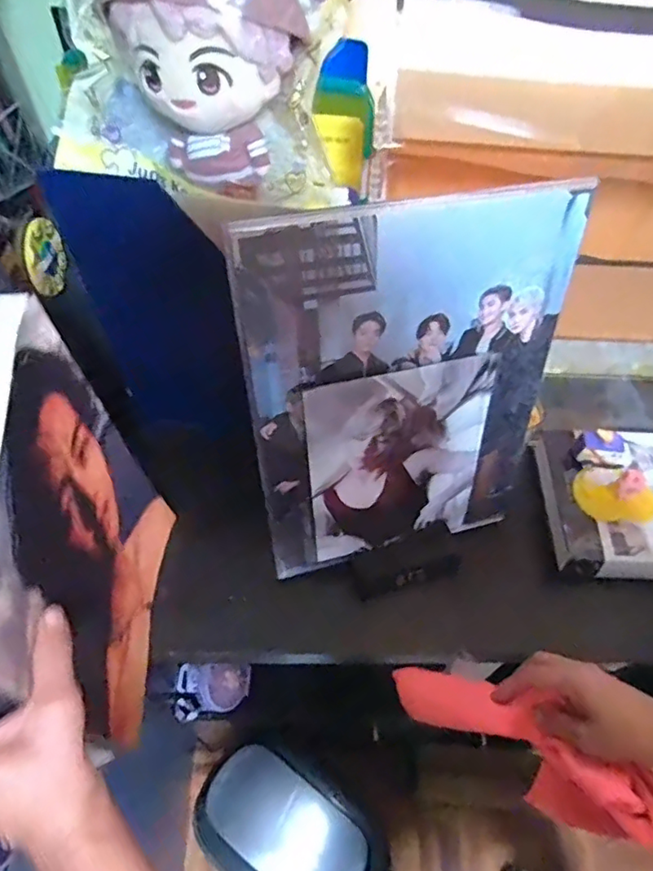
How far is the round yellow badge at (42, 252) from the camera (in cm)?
50.5
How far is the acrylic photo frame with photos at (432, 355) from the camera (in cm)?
45.6
